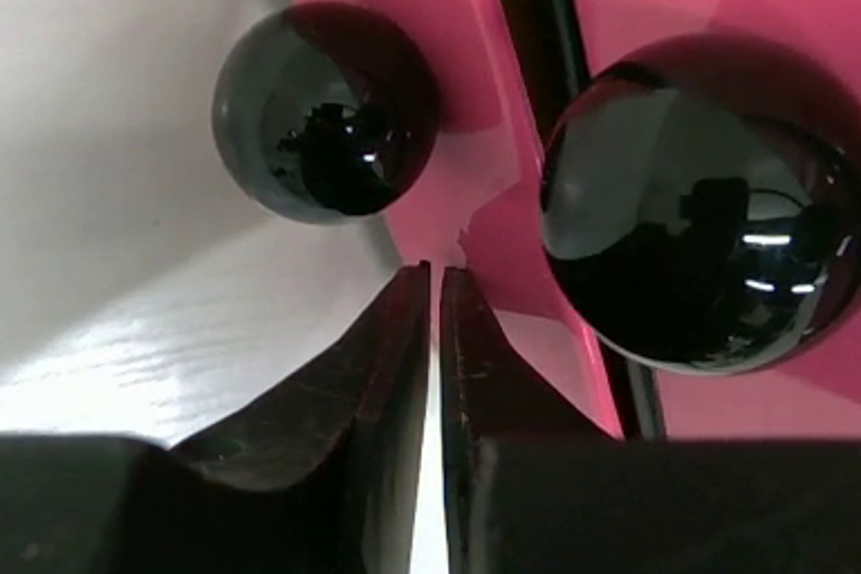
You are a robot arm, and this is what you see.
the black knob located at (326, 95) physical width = 28 millimetres.
